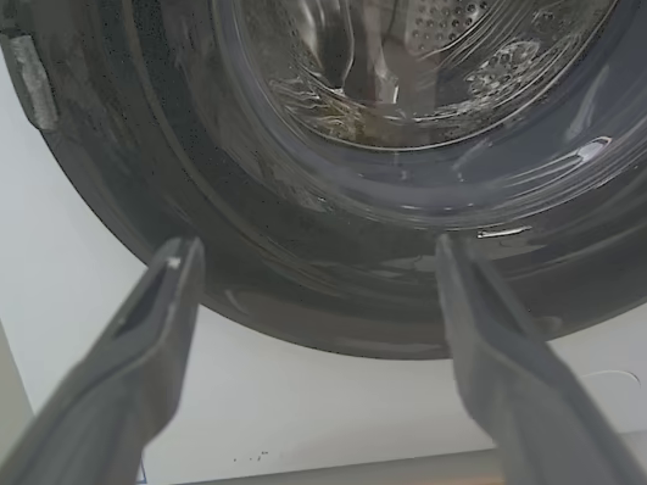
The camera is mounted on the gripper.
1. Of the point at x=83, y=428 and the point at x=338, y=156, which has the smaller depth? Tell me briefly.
Going with the point at x=83, y=428.
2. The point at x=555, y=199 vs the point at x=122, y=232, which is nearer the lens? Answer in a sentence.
That's the point at x=122, y=232.
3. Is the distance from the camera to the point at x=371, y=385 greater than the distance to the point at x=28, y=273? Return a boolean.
true
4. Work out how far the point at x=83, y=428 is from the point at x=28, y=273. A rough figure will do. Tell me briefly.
Straight line: 15in.
